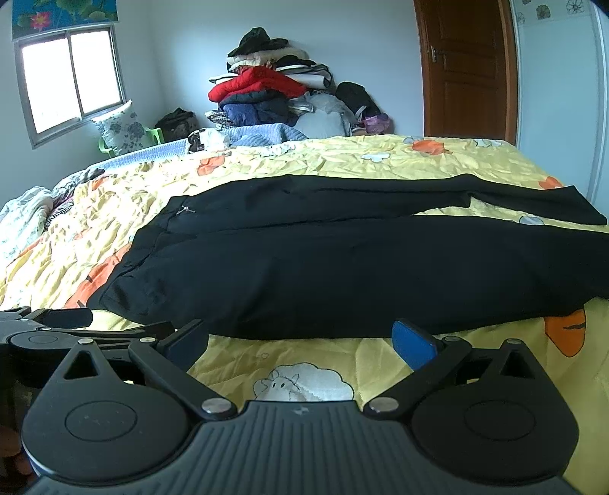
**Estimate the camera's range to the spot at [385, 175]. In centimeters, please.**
46.5 cm

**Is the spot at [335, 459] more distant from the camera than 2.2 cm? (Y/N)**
Y

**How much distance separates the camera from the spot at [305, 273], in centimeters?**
27.2 cm

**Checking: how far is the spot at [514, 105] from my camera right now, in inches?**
40.8 in

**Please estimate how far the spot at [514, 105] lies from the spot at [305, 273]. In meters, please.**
1.576 m

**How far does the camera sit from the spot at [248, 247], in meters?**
0.312 m

